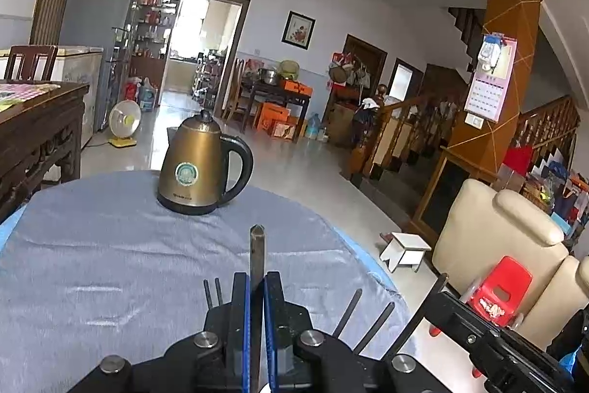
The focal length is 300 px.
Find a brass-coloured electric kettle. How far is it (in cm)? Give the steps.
Position in the image: (193, 174)
Opposite edges: (168, 208), (228, 135)
Span in pixels = √((228 − 168)² + (208 − 135)²) = 94 px
Real span ≈ 21.9 cm
Distance from the camera = focal length × real span ÷ span in pixels = 300 × 21.9 ÷ 94 = 69.9 cm
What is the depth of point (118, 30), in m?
2.451
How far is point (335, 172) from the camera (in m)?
3.605
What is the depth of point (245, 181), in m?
0.718
